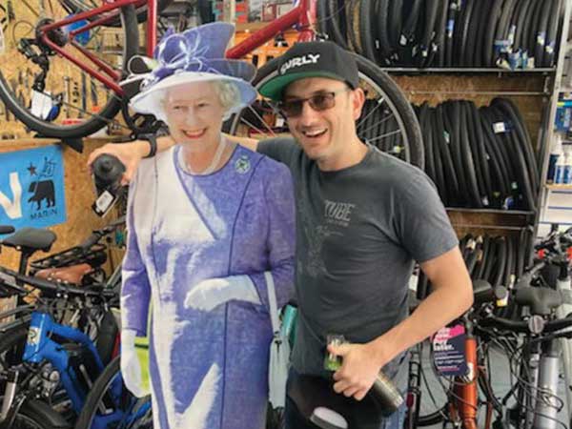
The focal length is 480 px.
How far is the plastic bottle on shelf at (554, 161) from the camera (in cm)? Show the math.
Edges: (560, 134), (551, 182)
Real size ≈ 32.5 cm
Apparent size = √((560 - 551)² + (182 - 134)²) = 49 px
Distance from the camera = focal length × real size / apparent size = 480 × 32.5 / 49 = 318.4 cm
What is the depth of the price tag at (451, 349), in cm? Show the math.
Edges: (449, 326), (449, 376)
Real size ≈ 18.2 cm
Apparent size = 376 - 326 = 50 px
Distance from the camera = focal length × real size / apparent size = 480 × 18.2 / 50 = 174.7 cm
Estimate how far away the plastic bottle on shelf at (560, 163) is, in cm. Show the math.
Edges: (561, 148), (559, 184)
Real size ≈ 23.9 cm
Apparent size = √((561 - 559)² + (184 - 148)²) = 36 px
Distance from the camera = focal length × real size / apparent size = 480 × 23.9 / 36 = 318.7 cm
